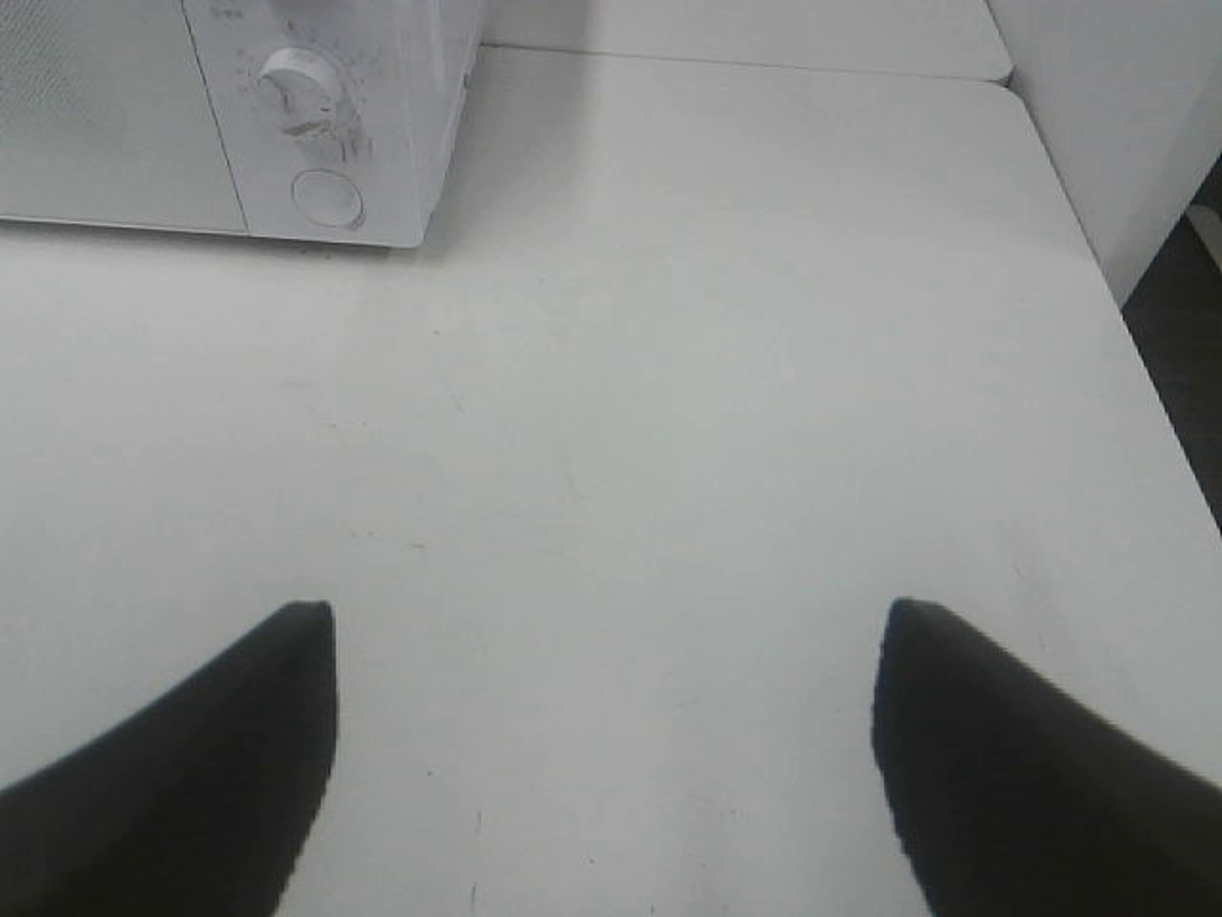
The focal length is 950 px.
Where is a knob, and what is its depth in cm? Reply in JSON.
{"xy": [298, 86], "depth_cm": 42.6}
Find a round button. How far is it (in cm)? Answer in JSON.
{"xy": [325, 195], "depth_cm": 49.1}
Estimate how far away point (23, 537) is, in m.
0.41
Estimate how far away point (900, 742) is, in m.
0.11
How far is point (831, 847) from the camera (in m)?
0.34
